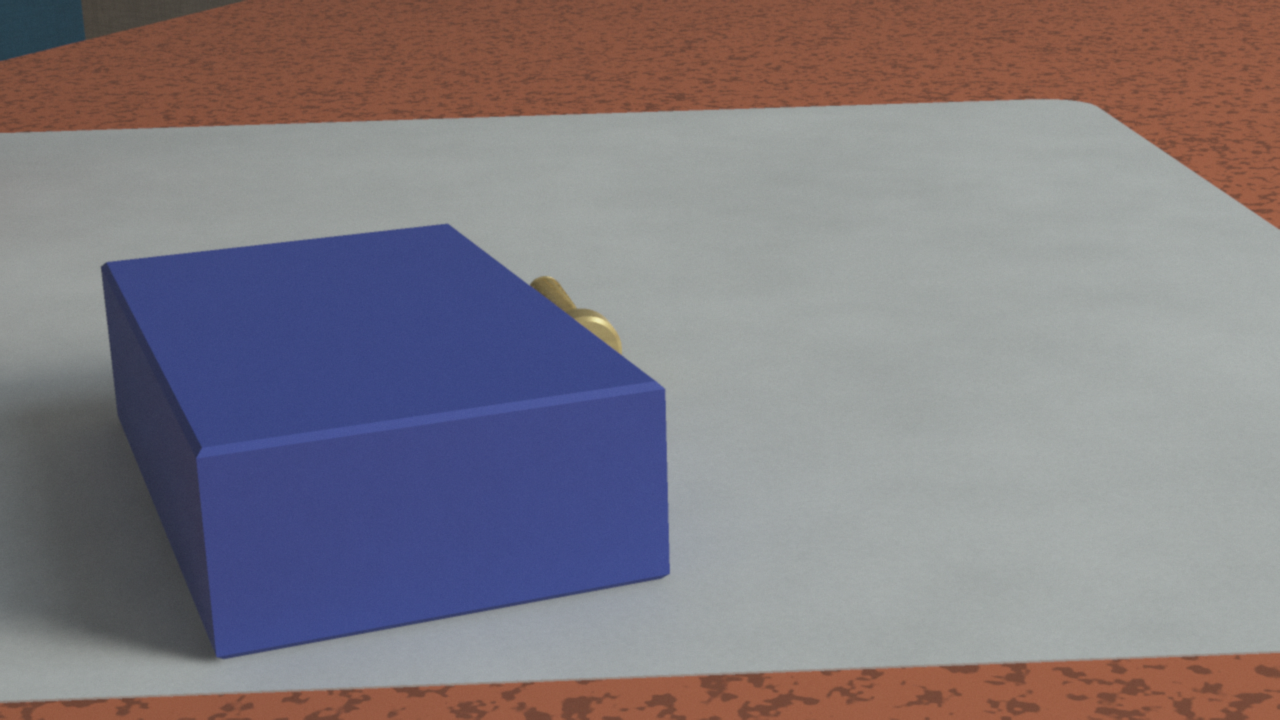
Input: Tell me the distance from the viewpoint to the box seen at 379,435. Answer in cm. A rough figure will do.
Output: 21cm
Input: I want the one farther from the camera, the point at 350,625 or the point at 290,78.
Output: the point at 290,78
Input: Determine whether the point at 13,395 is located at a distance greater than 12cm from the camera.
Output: yes
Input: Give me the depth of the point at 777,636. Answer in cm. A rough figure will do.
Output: 21cm
